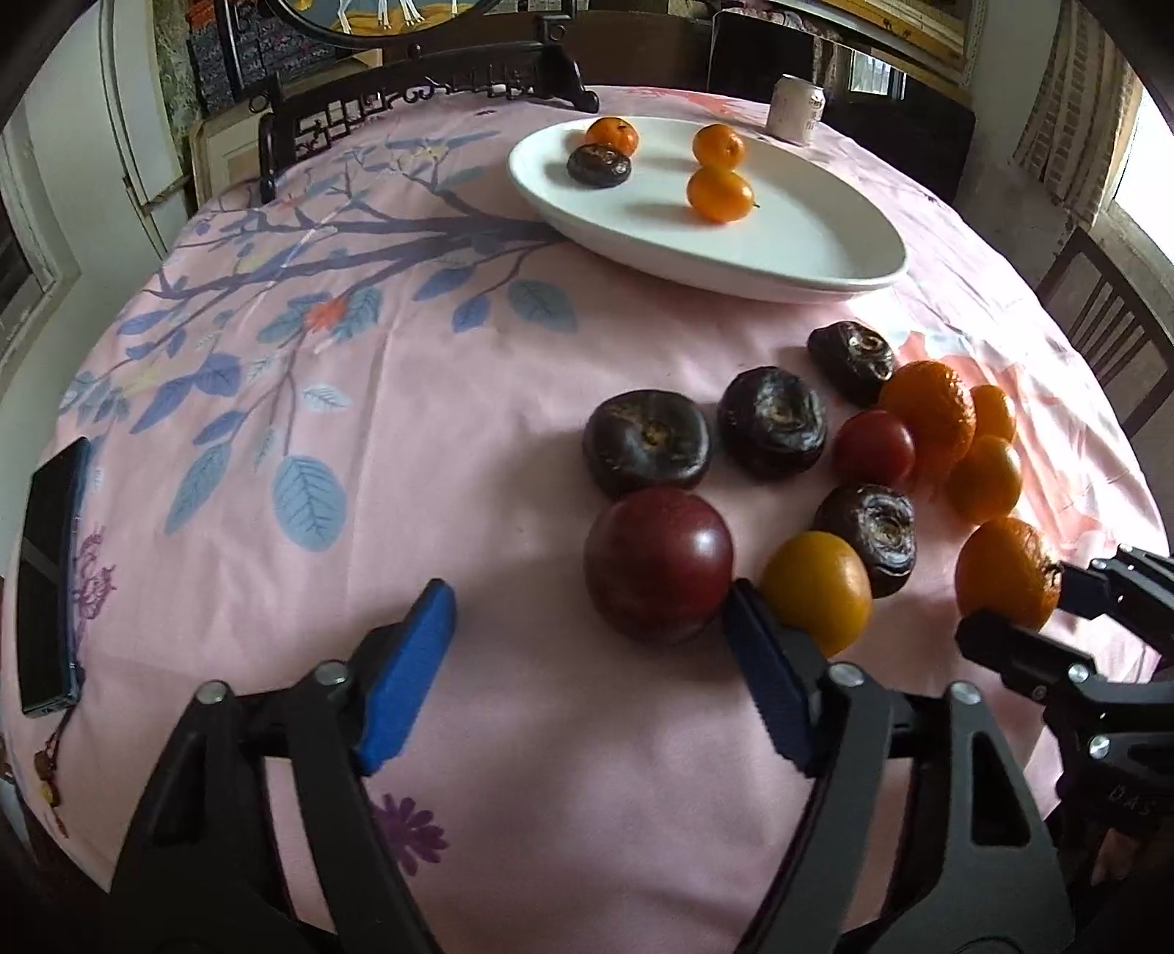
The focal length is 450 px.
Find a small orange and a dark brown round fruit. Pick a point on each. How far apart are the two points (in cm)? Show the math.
Small orange: at (817, 588), depth ≈ 10.0 cm
Dark brown round fruit: at (658, 555), depth ≈ 9.9 cm
Offset across the image ≈ 4.4 cm
Depth offset = 10.0 - 9.9 = 0.1 cm
Straight-line distance = √(offset across the image² + depth offset²) = √(4.4² + 0.1²) = 4.4 cm
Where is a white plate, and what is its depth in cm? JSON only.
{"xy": [817, 240], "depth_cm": 24.4}
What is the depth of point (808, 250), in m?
0.234
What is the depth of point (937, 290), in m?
0.239
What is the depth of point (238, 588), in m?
0.116
